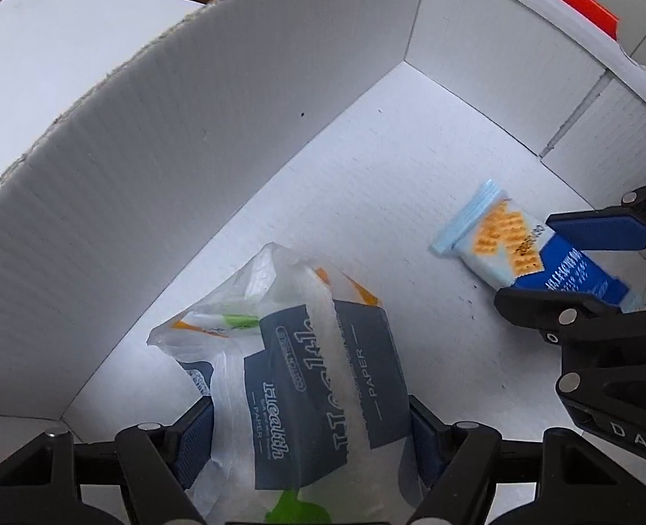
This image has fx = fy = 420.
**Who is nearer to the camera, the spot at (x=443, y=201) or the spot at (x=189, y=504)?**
the spot at (x=189, y=504)

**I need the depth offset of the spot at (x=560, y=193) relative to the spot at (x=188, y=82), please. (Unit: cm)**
10.3 cm

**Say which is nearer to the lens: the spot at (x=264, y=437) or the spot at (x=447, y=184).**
the spot at (x=264, y=437)

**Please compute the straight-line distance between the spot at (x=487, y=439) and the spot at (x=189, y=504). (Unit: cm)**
6.8 cm

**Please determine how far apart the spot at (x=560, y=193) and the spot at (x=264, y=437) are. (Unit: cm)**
20.8 cm

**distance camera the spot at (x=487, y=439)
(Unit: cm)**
8.9 cm

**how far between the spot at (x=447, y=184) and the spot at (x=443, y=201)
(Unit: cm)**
1.1 cm

